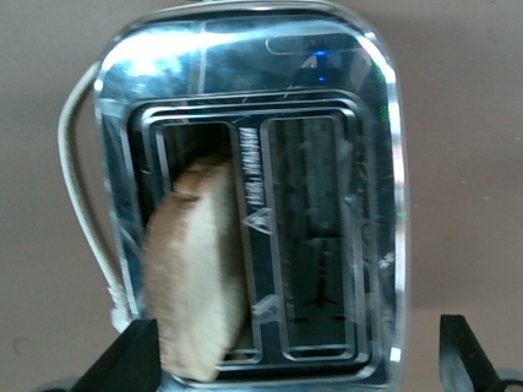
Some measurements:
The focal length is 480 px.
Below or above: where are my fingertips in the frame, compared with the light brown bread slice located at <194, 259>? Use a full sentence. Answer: The fingertips appear below the light brown bread slice located at <194, 259> in the frame.
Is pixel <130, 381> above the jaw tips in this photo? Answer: No.
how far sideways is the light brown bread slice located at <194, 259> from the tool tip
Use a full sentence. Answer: In the left-right direction, the light brown bread slice located at <194, 259> is displaced from the claw by 53mm left.
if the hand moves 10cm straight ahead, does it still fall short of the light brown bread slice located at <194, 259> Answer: No
